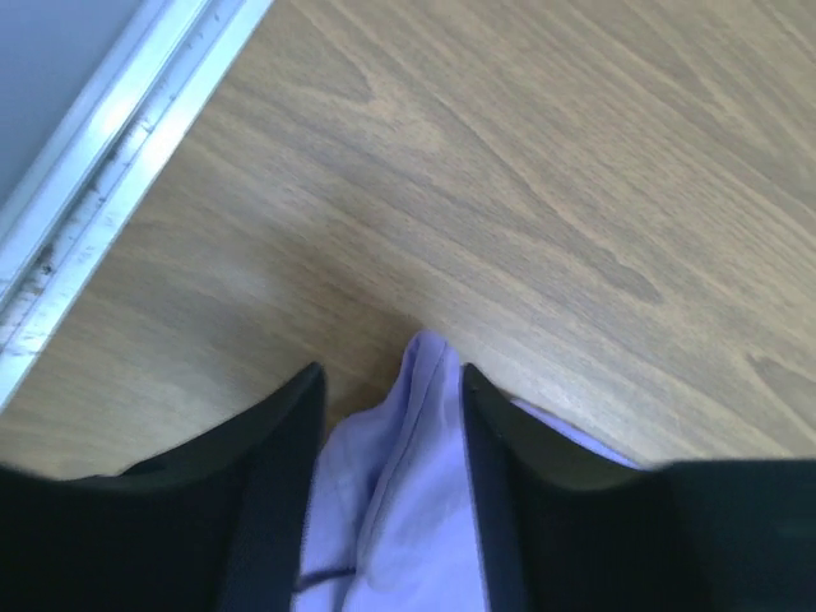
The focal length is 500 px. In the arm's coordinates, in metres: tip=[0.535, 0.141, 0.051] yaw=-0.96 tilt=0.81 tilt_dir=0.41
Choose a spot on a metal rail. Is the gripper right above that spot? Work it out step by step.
Metal rail: at (101, 191)
Going straight down, the gripper lands at: (376, 356)
Offset right in the picture ≈ -0.092 m
Offset up in the picture ≈ 0.058 m
Picture right, in the arm's axes = (cos(yaw), sin(yaw)) = (cos(-0.96), sin(-0.96)) = (0.574, -0.819)
Picture up, in the arm's axes = (-sin(yaw), cos(yaw)) = (0.819, 0.574)
Move = offset right × picture right + offset up × picture up = -0.092 × (0.574, -0.819) + 0.058 × (0.819, 0.574) = (-0.005, 0.109) m
Target = tip + move = (0.535, 0.141) + (-0.005, 0.109) = (0.530, 0.250) m
Length of the move = √((-0.005)² + 0.109²) = 0.109 m
Lined up (within 0.02 m)? 0.109 ≥ 0.02, so no
